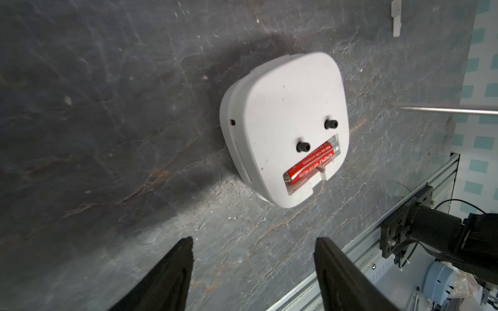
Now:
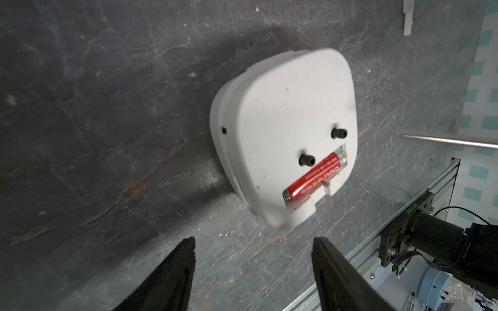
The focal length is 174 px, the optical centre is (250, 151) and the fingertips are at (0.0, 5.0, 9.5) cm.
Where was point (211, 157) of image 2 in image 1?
[221, 148]
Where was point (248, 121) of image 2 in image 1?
[253, 113]
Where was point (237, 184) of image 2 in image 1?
[244, 169]
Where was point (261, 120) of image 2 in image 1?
[264, 113]
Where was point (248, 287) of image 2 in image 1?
[255, 269]
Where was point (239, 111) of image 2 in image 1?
[245, 105]
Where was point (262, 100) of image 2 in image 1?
[264, 96]
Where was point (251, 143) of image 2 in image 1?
[255, 132]
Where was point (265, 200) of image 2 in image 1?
[268, 181]
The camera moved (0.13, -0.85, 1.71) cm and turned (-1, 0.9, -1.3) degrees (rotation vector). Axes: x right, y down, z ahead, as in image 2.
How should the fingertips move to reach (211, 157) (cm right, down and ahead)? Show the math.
Same point in image 1: (221, 148)
Lens distortion: small
With the camera's turn undone = (221, 148) rotated by (1, -0.9, 1.3) degrees = (218, 144)
Disparity in y = 144 - 157 = -13 px
Pixels from centre = 144 - 151 = -7 px
Depth = (focal length * move down - pixels from centre * move ahead) / disparity = (174 * (-0.85) - (-7) * 1.71) / (-13) = (-147.9 - (-11.97)) / (-13) = -135.93 / (-13) = 10.5 cm
Right of the camera = (x - centre x) * depth / focal length = (211 - 250) * 10.5 / 174 = -2.4 cm
Down from the camera = (y - centre y) * depth / focal length = (157 - 151) * 10.5 / 174 = 0.4 cm
Offset = (right, down, depth) - fingertips = (-2.4, 0.4, 10.5) - (0.0, 5.0, 9.5) = (-2.4, -4.6, 1.0) cm
Would closing now pinch that exact spot? no
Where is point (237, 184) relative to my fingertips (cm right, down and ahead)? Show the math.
Same point in image 1: (244, 169)
Lens distortion: small
With the camera's turn undone = (244, 169) rotated by (1, -0.9, 1.3) degrees = (241, 166)
Disparity in y = 166 - 184 = -18 px
Pixels from centre = 166 - 151 = 15 px
Depth = (focal length * move down - pixels from centre * move ahead) / disparity = (174 * (-0.85) - 15 * 1.71) / (-18) = (-147.9 - 25.65) / (-18) = -173.55 / (-18) = 9.6 cm
Right of the camera = (x - centre x) * depth / focal length = (237 - 250) * 9.6 / 174 = -0.7 cm
Down from the camera = (y - centre y) * depth / focal length = (184 - 151) * 9.6 / 174 = 1.8 cm
Offset = (right, down, depth) - fingertips = (-0.7, 1.8, 9.6) - (0.0, 5.0, 9.5) = (-0.7, -3.2, 0.1) cm
Would closing now pinch that exact spot? no
